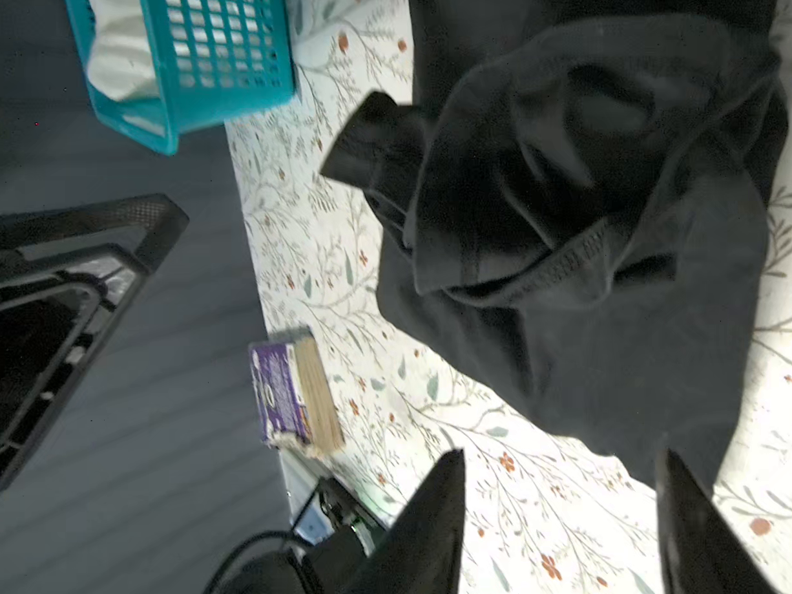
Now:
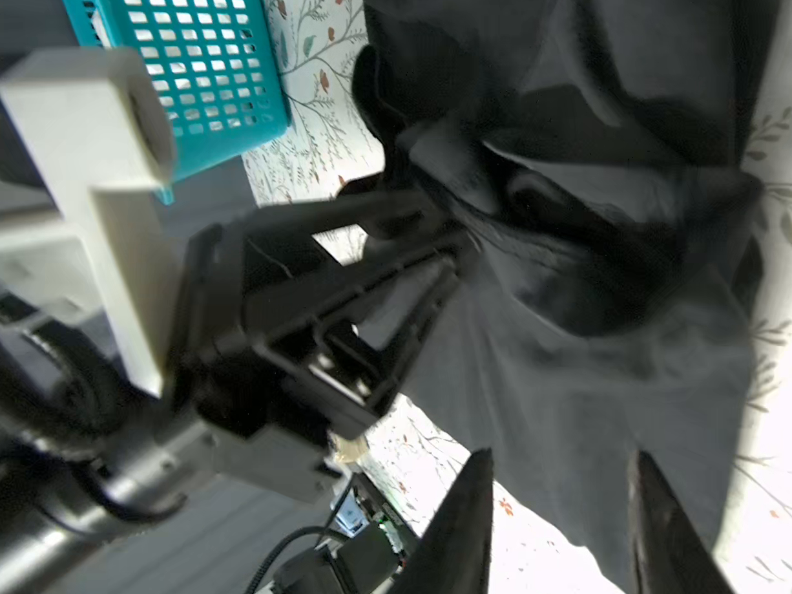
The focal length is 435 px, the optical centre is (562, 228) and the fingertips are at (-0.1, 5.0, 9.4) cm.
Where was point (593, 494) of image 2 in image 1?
[617, 407]
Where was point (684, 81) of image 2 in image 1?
out of view
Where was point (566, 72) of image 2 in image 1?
out of view
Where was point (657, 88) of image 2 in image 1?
out of view
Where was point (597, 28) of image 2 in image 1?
out of view
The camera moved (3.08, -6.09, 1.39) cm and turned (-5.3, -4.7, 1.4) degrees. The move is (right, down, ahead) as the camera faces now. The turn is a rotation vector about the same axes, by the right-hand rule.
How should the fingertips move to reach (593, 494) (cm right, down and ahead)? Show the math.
Same point in image 1: (617, 407)
Lens distortion: small
Without the rotation = (617, 407) rotated by (5.3, 4.7, -1.4) degrees = (655, 362)
Disparity in y = 362 - 494 = -132 px
Pixels from centre = 362 - 228 = 134 px
Depth = (focal length * move down - pixels from centre * move ahead) / disparity = (435 * (-6.09) - 134 * 1.39) / (-132) = (-2649.15 - 186.26) / (-132) = -2835.41 / (-132) = 21.5 cm
Right of the camera ≈ 1.6 cm
Down from the camera ≈ 12.4 cm
Offset = (right, down, depth) - fingertips = (1.6, 12.4, 21.5) - (-0.1, 5.0, 9.4) = (1.7, 7.4, 12.1) cm
Between the fingers? no
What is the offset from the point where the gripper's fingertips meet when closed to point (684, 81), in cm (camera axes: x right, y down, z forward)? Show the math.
Same point in image 1: out of view, so can't triangulate
Depth ≈ 12.0 cm
Right of the camera ≈ 3.4 cm
Down from the camera ≈ -3.8 cm
Offset = (right, down, depth) - fingertips = (3.4, -3.8, 12.0) - (-0.1, 5.0, 9.4) = (3.5, -8.8, 2.6) cm
Between the fingers? no
